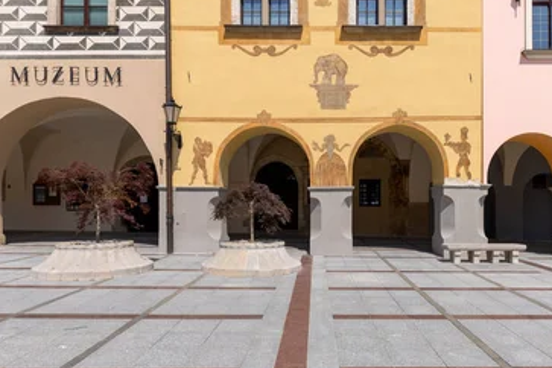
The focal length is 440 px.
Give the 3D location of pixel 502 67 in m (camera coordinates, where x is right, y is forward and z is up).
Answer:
(6.44, 12.07, 3.30)

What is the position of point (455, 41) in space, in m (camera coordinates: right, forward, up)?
(5.13, 12.30, 4.04)

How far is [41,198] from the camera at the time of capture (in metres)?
21.4

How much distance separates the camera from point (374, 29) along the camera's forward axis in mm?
12393

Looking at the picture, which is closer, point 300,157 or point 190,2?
point 190,2

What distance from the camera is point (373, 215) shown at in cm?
1986

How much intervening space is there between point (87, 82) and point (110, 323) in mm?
9265

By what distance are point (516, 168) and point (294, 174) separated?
952cm

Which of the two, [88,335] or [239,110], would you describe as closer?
[88,335]

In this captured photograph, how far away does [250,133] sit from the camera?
521 inches

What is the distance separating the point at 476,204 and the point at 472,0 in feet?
19.0

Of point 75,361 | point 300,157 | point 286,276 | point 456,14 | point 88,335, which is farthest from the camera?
point 300,157

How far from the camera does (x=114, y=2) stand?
13.3 meters

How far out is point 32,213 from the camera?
843 inches

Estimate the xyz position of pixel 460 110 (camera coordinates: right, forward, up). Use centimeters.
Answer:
(525, 1217, 210)

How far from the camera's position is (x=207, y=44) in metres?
13.1

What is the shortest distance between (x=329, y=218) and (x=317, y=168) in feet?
4.80

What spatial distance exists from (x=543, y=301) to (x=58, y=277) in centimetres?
868

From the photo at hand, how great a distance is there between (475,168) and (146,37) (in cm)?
997

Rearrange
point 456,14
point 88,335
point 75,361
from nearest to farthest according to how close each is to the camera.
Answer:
1. point 75,361
2. point 88,335
3. point 456,14

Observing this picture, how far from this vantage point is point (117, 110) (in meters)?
13.3

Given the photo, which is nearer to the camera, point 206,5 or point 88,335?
point 88,335

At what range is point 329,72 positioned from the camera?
1262 centimetres
